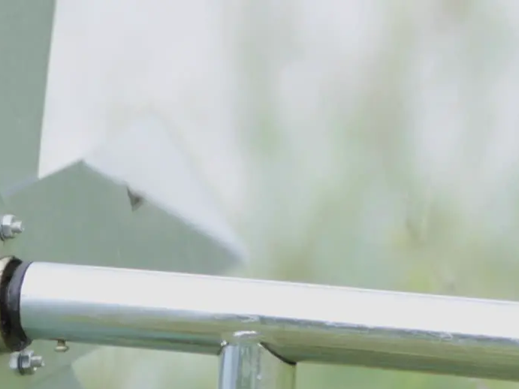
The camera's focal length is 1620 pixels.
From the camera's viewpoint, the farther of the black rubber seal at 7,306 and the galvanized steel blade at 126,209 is the galvanized steel blade.
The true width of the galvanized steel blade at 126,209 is 2.3 in.
